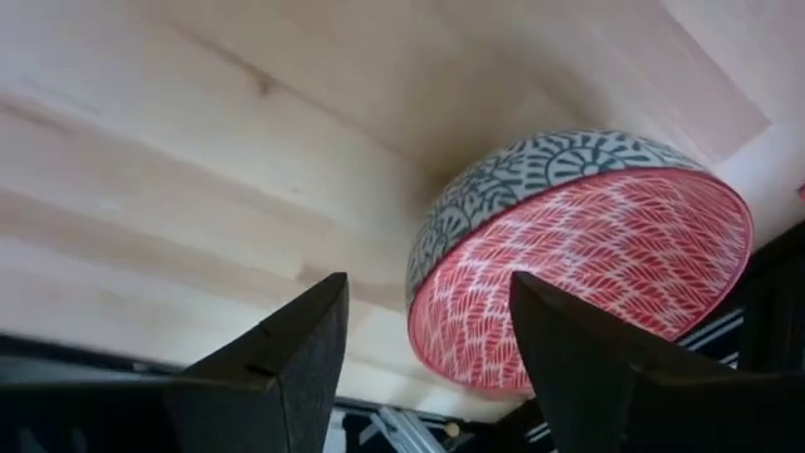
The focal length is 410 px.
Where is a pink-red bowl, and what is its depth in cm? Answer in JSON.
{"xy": [591, 277], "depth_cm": 19.1}
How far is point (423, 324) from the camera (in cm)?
15.5
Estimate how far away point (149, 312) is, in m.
0.217
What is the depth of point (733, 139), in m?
0.186
